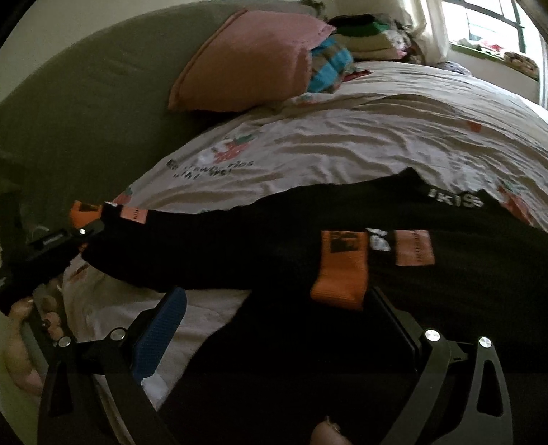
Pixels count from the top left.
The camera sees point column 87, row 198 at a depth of 18.2 inches.
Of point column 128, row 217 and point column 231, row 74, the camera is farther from point column 231, row 74.
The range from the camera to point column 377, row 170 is 12.1 inches.
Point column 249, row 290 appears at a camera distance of 8.6 inches.
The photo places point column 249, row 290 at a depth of 8.6 inches.
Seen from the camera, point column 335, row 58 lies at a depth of 23.3 inches.
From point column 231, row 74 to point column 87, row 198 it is 21.8 inches.
